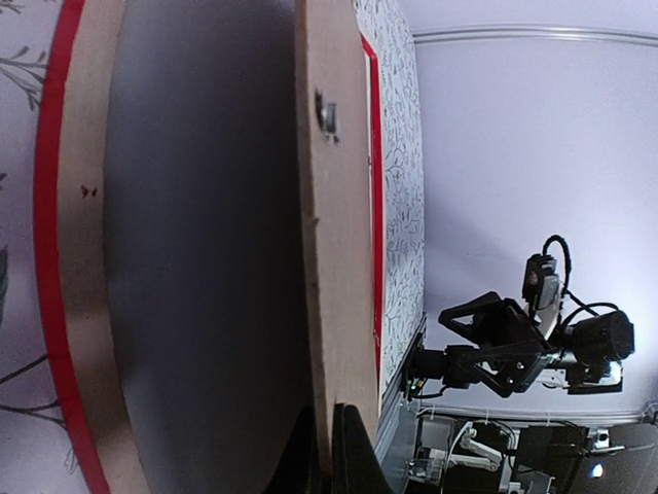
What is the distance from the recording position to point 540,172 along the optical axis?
2.409 feet

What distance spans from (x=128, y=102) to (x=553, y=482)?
3.195ft

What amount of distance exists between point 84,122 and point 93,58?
24 millimetres

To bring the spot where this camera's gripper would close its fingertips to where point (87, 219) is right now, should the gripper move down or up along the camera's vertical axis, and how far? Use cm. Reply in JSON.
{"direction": "up", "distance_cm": 5.9}

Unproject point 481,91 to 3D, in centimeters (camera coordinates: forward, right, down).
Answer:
(77.0, 39.3, -38.1)

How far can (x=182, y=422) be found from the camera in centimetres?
13.1

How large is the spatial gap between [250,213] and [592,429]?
1.09 meters

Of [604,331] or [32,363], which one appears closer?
[32,363]

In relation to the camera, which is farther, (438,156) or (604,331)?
(438,156)

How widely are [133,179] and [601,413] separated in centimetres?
114.0

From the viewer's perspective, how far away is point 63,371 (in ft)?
0.28

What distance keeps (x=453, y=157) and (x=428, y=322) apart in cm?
42.4

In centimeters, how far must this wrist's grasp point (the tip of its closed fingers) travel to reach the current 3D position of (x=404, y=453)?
84.1

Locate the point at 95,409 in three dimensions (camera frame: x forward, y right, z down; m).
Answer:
(0.094, -0.080, 0.058)

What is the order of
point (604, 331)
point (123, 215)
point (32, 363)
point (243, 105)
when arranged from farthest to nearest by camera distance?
point (604, 331)
point (243, 105)
point (123, 215)
point (32, 363)

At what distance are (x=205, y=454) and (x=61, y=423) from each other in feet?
0.26

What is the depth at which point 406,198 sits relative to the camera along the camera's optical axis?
1.957 feet

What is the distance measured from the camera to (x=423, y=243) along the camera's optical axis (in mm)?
788

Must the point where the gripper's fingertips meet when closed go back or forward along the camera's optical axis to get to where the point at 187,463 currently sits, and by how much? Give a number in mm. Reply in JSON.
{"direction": "forward", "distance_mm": 37}

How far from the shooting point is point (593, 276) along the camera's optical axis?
695 millimetres

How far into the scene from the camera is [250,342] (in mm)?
181

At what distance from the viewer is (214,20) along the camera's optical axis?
5.66 inches

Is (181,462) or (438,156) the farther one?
(438,156)

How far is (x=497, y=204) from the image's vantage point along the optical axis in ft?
2.57

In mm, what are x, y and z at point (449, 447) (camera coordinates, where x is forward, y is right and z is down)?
(1015, 426, 704)

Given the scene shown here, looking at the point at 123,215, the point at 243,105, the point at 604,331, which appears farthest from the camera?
the point at 604,331

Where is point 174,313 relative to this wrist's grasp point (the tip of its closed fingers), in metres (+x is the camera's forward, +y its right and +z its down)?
(0.039, -0.062, -0.023)
